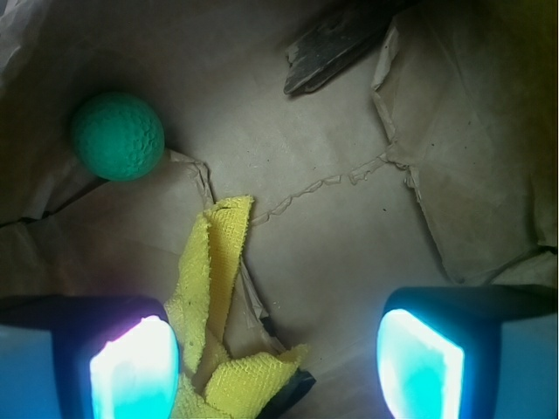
What's the z-distance of the spot at (455, 210) from the camera? Give it in cm. Answer in JSON. Answer: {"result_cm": 15.1}
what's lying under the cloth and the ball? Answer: they're both lying on creased brown paper.
camera to the spot at (224, 129) distance pls
Give it in cm. Answer in JSON. Answer: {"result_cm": 15.5}
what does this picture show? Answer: it's a view past two glowing gripper fingers of a green ball, a yellow cloth and a dark, worn-looking piece of something on crumpled brown paper.
How far into the scene is the green ball located at (118, 136), counting from the camera? Give it in cm. Answer in JSON. Answer: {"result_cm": 11.5}
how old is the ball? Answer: i can't tell how old it is from a photo.
Estimate the true distance between the spot at (265, 59) and the green ball located at (118, 136). Give it in cm. Answer in JSON. Answer: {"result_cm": 8.2}
